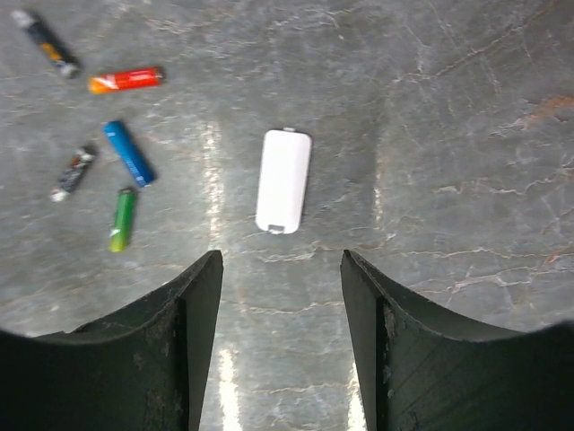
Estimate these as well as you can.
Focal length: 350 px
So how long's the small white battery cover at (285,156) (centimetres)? 6.3 centimetres.
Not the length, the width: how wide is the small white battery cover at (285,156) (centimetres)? 2.8 centimetres.
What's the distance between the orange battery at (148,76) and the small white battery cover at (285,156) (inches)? 3.5 inches.
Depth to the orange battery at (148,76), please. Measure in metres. 0.197 metres.
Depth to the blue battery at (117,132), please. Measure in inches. 8.3 inches.
